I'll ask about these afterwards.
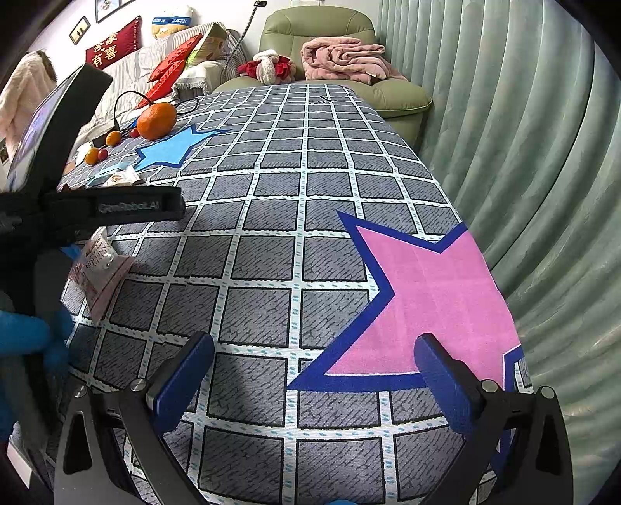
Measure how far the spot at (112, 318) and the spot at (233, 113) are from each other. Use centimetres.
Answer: 36.7 cm
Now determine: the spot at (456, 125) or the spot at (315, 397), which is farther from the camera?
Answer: the spot at (456, 125)
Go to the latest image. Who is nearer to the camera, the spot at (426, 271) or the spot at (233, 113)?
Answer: the spot at (426, 271)
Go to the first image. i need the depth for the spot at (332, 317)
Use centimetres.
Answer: 12.1 cm
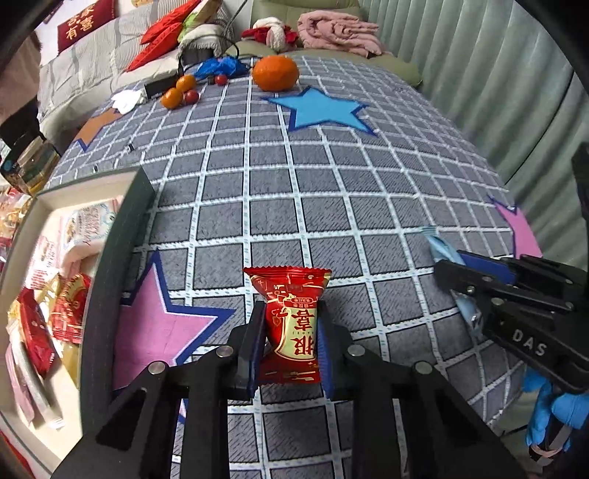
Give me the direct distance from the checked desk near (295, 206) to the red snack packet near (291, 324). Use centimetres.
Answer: 10.7 cm
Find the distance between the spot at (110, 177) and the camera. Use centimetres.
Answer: 15.8 cm
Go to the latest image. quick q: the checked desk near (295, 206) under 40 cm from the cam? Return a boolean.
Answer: true
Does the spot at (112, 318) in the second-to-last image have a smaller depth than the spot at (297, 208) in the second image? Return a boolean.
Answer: true
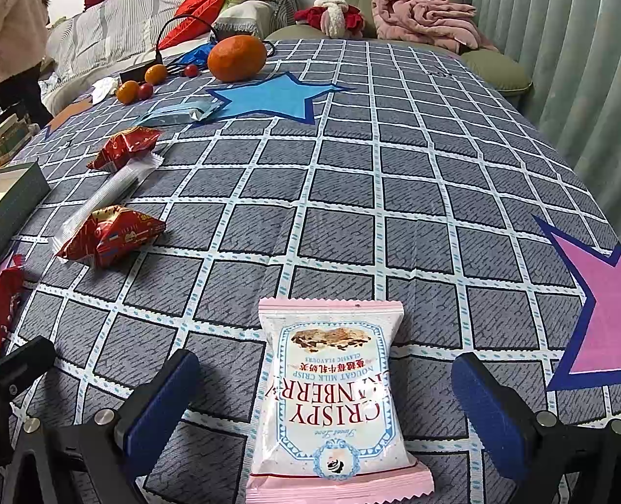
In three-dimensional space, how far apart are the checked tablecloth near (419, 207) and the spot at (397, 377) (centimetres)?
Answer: 9.9 cm
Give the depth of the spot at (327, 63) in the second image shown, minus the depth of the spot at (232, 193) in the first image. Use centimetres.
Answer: 21.9 cm
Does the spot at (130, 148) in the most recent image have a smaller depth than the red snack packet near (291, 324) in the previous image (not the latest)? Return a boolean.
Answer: false
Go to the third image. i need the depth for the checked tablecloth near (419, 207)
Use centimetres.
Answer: 16.4 cm
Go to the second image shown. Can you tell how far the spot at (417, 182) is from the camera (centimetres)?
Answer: 20.9 cm
